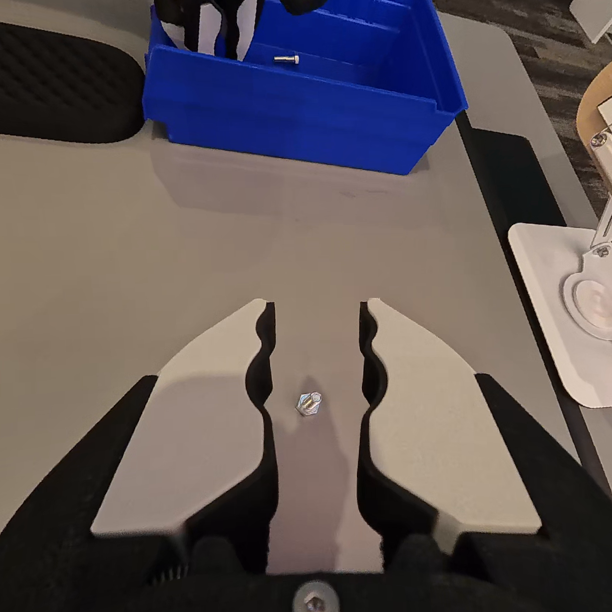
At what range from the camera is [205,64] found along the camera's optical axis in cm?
33.5

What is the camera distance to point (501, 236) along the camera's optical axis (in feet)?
1.546

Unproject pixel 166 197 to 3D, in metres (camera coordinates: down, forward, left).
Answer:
(-0.097, 0.384, 0.126)

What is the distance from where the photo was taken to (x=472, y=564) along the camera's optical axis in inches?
2.26

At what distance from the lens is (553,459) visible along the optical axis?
71 millimetres

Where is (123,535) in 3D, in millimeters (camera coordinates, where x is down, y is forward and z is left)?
(36, 61, 28)

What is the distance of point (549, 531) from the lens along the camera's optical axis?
0.059m

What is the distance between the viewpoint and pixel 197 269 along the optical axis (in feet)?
1.169

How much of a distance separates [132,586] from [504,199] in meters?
0.555

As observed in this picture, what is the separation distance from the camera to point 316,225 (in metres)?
0.411

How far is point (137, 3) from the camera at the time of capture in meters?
0.501

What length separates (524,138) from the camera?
22.74 inches

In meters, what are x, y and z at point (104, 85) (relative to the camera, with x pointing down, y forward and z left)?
(-0.208, 0.406, 0.190)
